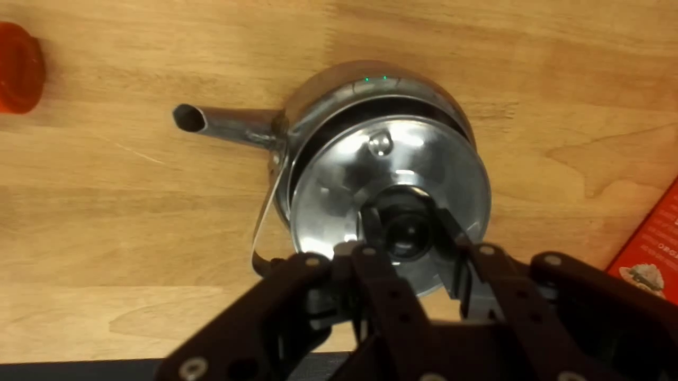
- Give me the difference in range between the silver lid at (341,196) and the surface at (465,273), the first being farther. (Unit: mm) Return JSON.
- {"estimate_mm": 42}
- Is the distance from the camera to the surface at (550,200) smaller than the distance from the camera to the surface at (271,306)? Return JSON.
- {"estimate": false}
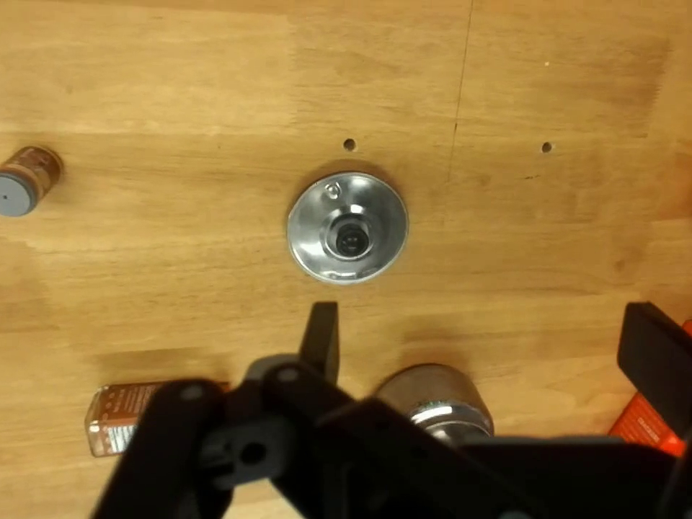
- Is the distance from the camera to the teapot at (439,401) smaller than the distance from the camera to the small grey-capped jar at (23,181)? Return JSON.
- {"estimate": false}
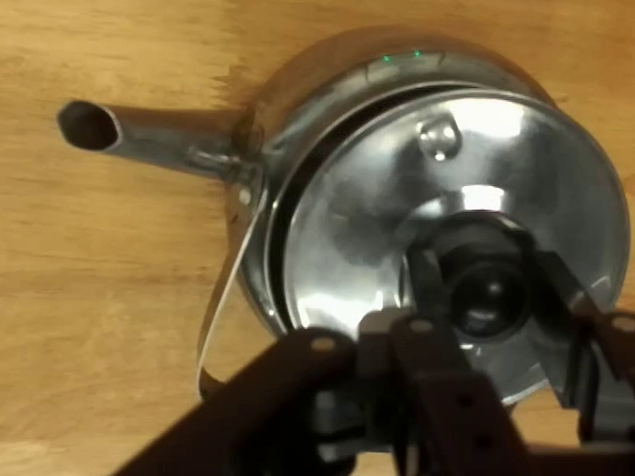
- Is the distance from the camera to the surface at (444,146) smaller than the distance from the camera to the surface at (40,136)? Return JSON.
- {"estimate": true}
